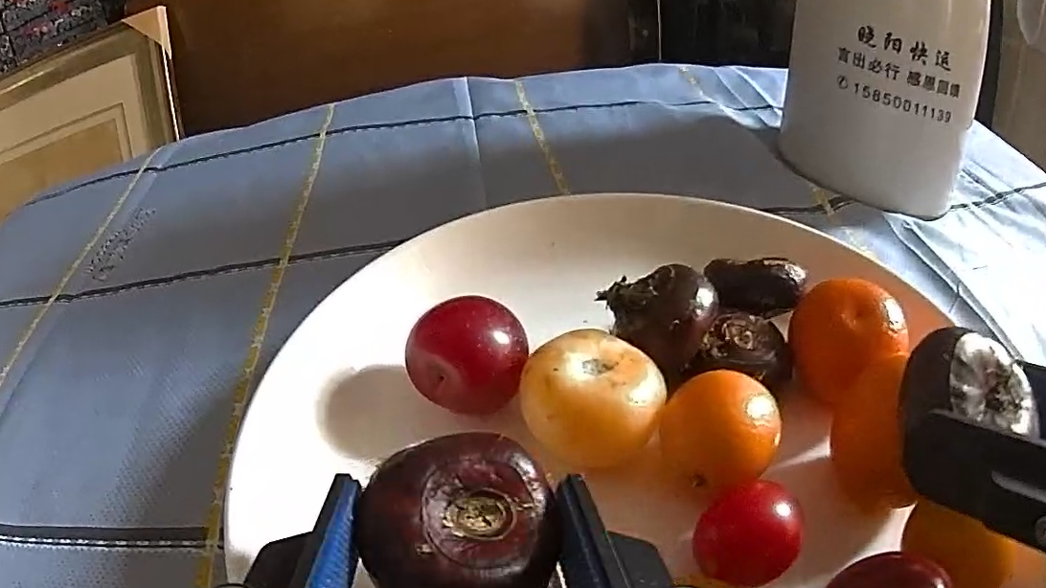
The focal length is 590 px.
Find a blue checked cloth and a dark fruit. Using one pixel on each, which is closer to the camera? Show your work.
Blue checked cloth: pixel (31, 465), depth ≈ 20.3 cm
Dark fruit: pixel (451, 521), depth ≈ 10.7 cm
Comparison: 10.7 < 20.3
Closer: dark fruit
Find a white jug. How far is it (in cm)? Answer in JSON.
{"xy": [893, 15], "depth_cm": 22.1}
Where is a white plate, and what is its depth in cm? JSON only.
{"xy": [333, 404], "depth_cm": 19.2}
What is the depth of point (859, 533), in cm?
14.5
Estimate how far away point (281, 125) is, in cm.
45.0
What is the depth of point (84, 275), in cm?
31.5
